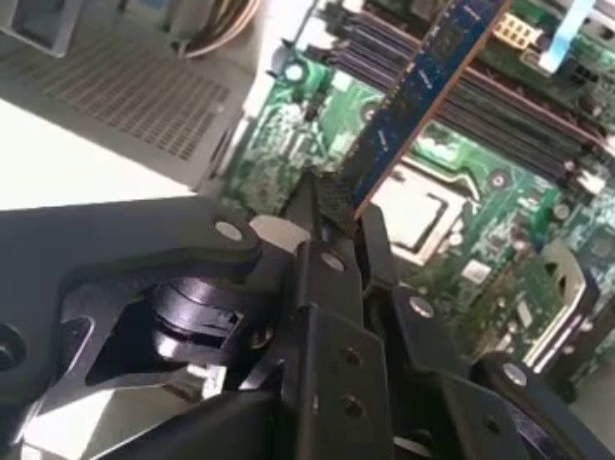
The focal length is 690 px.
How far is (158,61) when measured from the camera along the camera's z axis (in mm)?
300

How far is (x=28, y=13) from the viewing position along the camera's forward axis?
0.194 m

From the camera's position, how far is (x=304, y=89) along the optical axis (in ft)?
1.119

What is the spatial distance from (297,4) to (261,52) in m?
0.030

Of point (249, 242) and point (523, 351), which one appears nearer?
point (249, 242)

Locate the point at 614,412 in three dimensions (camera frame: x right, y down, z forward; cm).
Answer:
(17.3, 10.3, 38.1)

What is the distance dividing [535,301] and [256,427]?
27.4cm

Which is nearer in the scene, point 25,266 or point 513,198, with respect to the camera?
point 25,266

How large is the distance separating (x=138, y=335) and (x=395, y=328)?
4.3cm

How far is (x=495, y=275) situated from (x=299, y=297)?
0.293 metres

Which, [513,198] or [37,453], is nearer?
[37,453]

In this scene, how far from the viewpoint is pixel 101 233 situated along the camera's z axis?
91mm

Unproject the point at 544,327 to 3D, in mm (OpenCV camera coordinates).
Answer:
(110, 45, 315)

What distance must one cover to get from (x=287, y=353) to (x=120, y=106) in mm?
166

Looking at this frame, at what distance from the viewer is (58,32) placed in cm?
19.4

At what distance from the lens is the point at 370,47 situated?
32.3 cm

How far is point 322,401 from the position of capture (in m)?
0.080

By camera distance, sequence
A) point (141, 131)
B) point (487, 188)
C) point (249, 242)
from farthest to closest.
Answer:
point (487, 188), point (141, 131), point (249, 242)

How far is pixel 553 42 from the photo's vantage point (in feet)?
0.998

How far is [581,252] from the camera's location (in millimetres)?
371

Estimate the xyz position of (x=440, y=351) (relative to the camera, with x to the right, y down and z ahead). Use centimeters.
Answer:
(2.2, 2.0, 11.5)

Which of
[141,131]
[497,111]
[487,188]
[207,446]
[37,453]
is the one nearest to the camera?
[207,446]

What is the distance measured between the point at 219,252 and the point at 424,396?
0.038 metres
